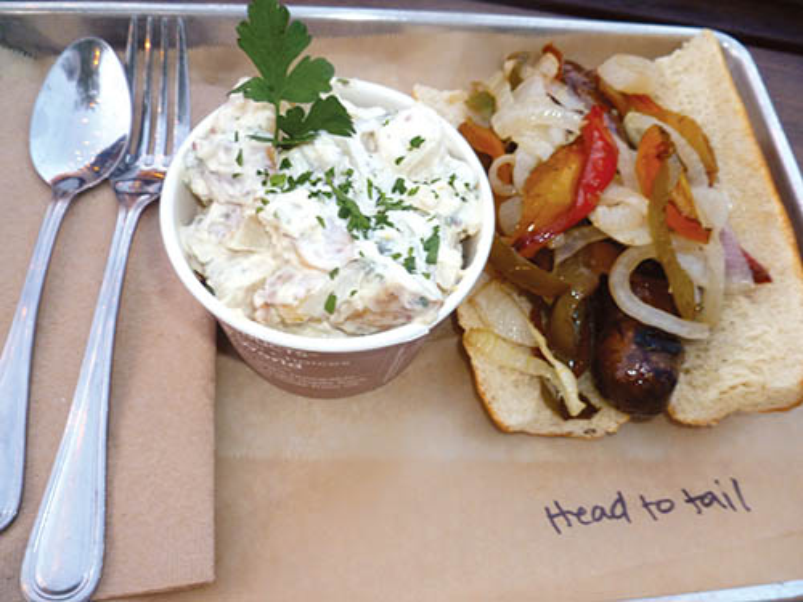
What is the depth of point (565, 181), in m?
0.212
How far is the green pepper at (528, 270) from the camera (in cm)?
21.4
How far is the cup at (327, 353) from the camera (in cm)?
20.8
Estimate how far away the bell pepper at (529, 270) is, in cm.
21.4
